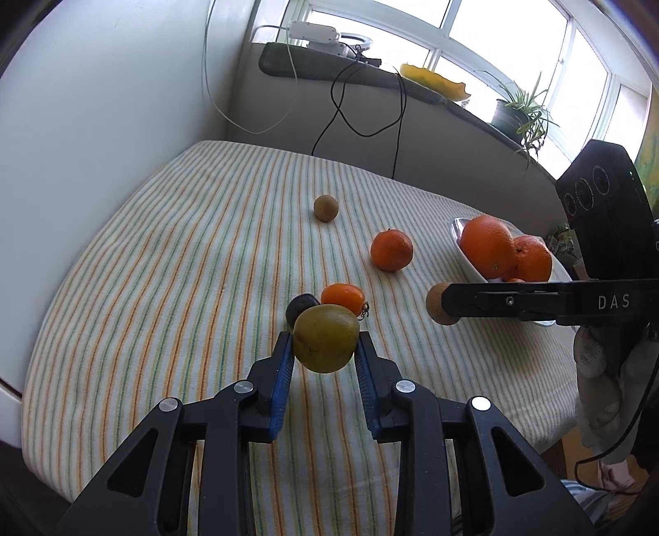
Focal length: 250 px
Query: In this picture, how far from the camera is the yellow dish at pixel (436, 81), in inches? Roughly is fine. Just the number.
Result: 17
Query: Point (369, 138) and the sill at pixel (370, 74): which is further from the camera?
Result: point (369, 138)
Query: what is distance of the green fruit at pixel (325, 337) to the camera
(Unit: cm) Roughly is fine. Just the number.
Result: 10
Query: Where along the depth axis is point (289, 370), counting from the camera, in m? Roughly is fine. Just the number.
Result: 0.10
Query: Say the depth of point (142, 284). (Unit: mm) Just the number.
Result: 134
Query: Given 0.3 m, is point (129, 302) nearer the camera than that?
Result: Yes
